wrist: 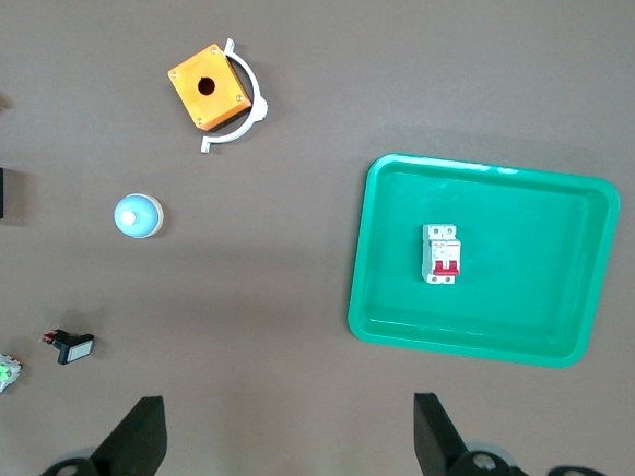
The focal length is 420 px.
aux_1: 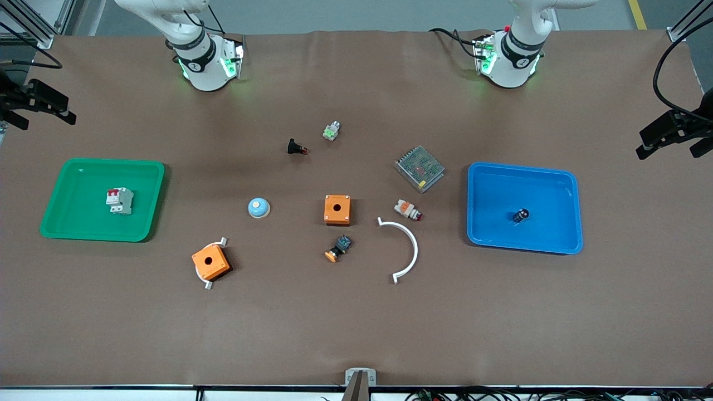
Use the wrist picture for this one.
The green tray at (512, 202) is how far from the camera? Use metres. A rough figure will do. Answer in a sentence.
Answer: Seen from the camera, the green tray at (512, 202) lies at a depth of 0.58 m.
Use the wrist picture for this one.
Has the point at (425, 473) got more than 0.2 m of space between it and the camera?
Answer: No.
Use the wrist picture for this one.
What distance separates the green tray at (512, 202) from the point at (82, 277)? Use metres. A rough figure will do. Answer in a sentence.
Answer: The direct distance between the green tray at (512, 202) and the point at (82, 277) works out to 0.63 m.
